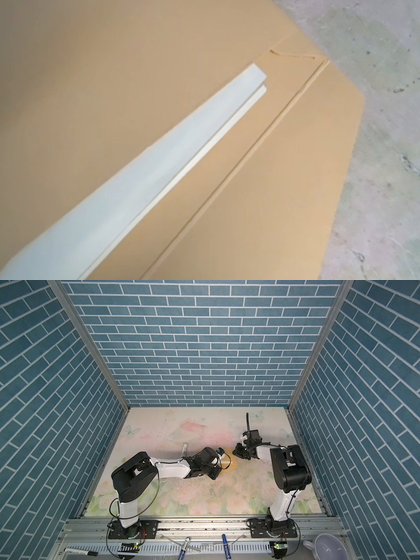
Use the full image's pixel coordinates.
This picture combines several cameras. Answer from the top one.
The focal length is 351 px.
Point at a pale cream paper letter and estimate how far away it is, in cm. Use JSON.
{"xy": [108, 215], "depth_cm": 9.7}
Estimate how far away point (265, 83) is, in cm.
11.7
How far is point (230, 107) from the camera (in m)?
0.112
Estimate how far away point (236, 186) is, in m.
0.109
